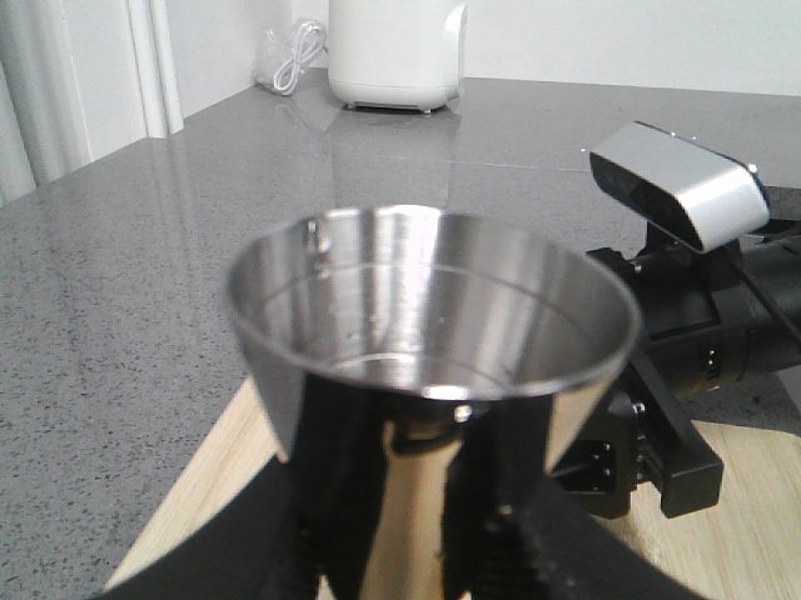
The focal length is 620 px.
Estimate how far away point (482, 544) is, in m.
0.073
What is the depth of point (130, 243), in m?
0.506
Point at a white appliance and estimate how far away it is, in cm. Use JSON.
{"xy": [394, 49], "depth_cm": 89.0}
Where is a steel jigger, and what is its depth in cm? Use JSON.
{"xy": [432, 339], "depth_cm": 10.1}
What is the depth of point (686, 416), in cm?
20.9
